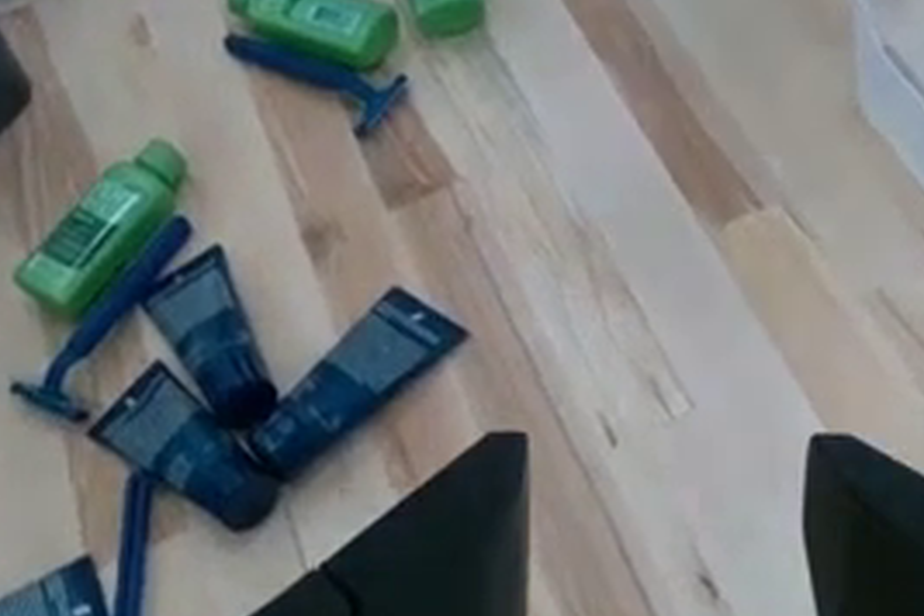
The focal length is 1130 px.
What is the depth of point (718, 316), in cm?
50.5
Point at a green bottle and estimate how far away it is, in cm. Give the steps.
Pixel: (126, 209)
Edge pixels: (38, 303), (177, 149)
Size in pixels = sqrt((177 - 38)^2 + (303 - 149)^2) = 207 px
True size ≈ 10.2 cm
Distance = focal length * true size / size in pixels = 1130 * 10.2 / 207 = 55.7 cm
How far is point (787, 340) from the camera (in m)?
0.494
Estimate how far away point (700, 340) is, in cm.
50.0
